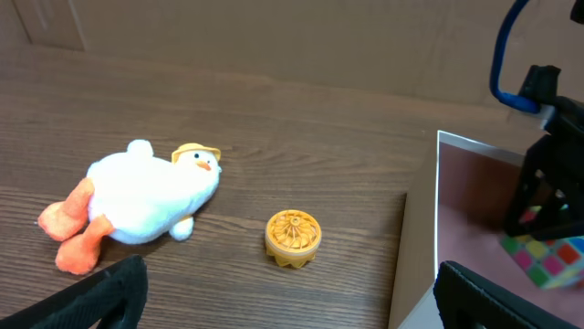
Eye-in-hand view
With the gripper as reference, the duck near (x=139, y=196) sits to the left.
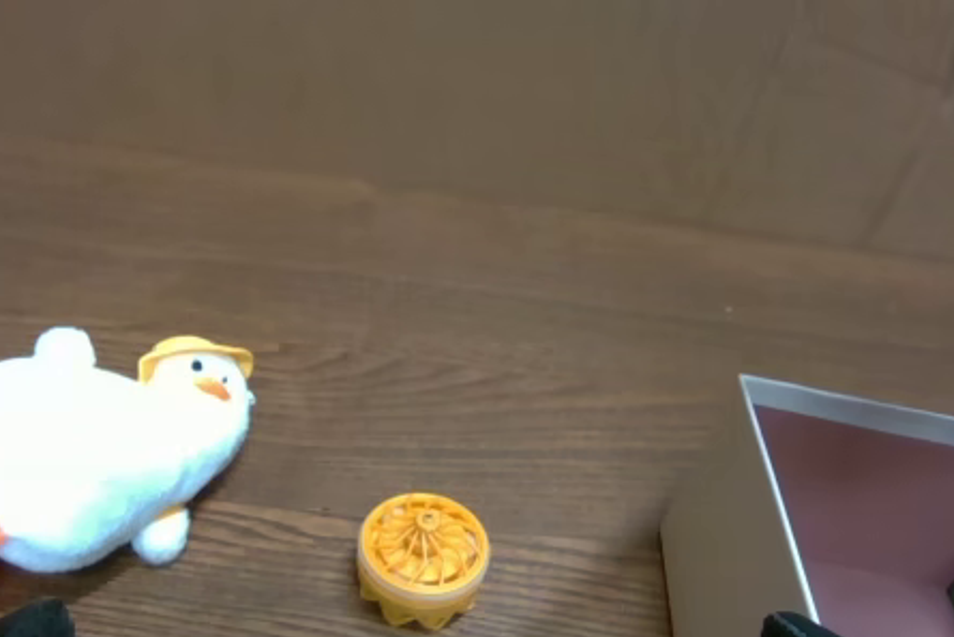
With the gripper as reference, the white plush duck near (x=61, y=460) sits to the left.
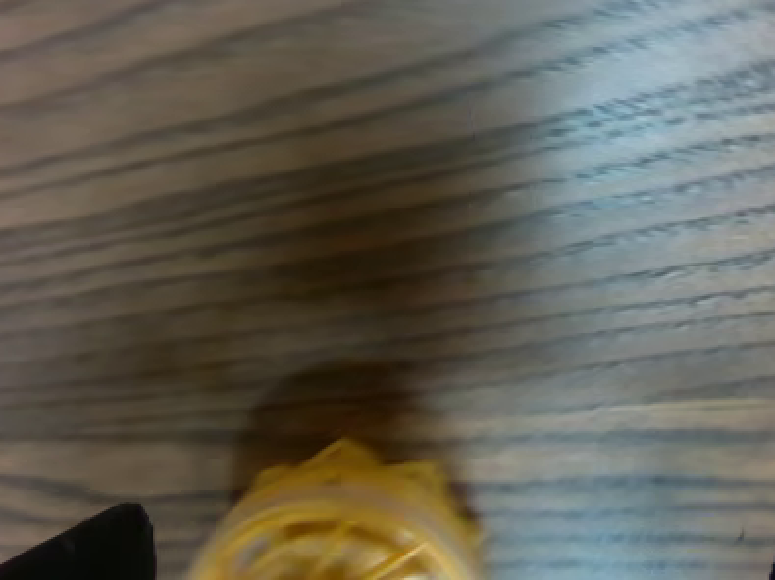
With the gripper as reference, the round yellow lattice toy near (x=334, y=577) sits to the left.
